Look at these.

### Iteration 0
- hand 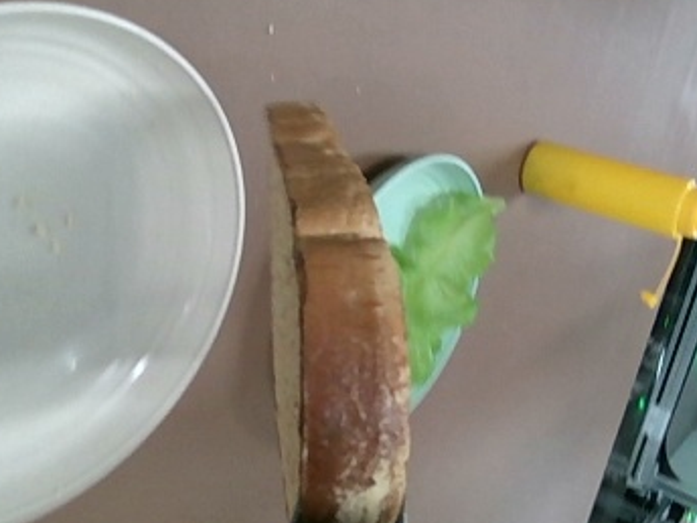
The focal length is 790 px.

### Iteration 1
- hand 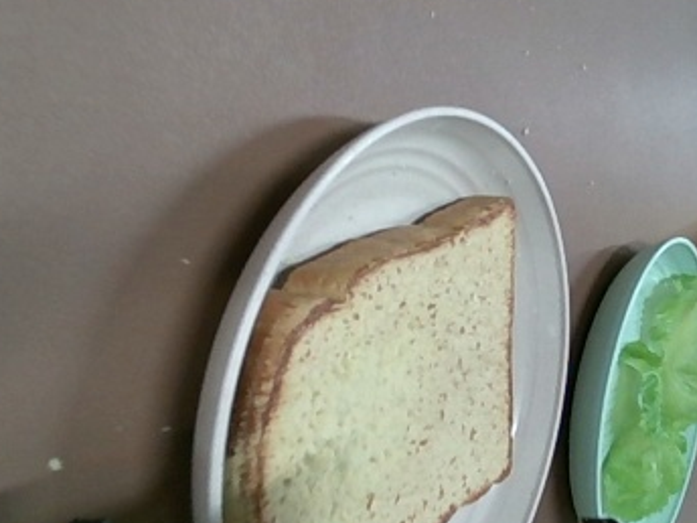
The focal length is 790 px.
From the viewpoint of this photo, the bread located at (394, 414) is 24.7 cm away.
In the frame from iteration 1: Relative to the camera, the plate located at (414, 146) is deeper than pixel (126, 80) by 7.5 cm.
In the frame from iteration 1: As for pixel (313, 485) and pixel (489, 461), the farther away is pixel (489, 461).
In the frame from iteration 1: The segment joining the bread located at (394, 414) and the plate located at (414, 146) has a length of 8.9 cm.
